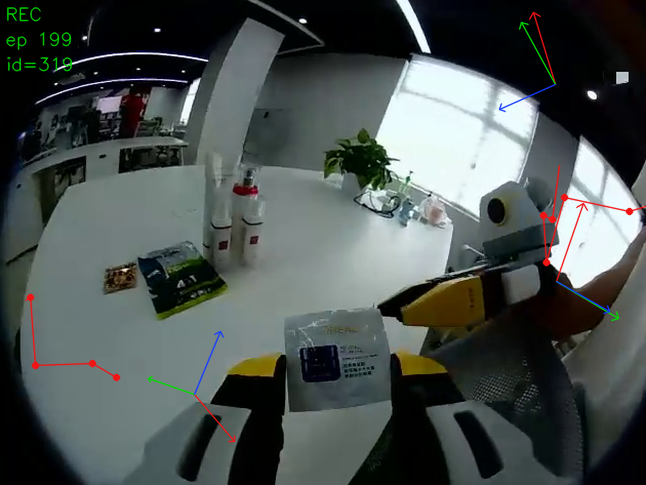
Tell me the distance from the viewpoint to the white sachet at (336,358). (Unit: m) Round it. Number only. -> 0.11
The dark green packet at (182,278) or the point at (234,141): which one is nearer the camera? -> dark green packet at (182,278)
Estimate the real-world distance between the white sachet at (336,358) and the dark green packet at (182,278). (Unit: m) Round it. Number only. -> 0.28
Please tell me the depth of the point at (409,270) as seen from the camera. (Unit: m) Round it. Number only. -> 0.53
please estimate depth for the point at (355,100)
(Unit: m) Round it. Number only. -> 2.29
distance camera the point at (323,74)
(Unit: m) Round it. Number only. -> 2.41
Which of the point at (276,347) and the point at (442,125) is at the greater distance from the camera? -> point at (442,125)
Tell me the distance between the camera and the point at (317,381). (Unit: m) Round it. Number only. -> 0.10
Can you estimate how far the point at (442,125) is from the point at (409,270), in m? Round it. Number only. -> 2.22
